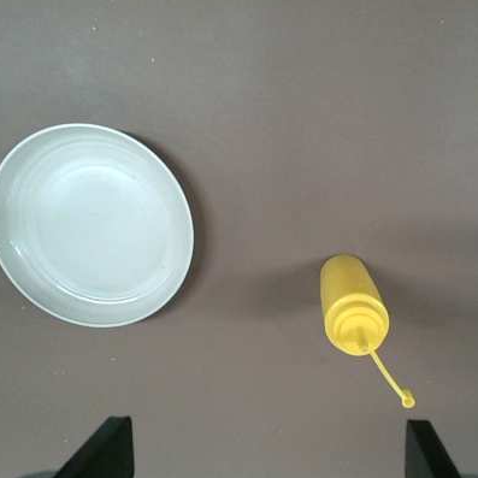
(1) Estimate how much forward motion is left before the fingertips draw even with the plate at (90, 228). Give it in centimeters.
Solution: About 30.9cm.
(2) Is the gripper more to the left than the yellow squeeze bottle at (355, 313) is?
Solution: yes
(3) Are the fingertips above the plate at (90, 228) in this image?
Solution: No.
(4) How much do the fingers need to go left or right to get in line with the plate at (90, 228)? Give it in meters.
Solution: My estimate is 0.198m to the left.
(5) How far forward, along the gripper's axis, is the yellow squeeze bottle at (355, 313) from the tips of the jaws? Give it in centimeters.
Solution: Close to 16.8cm.
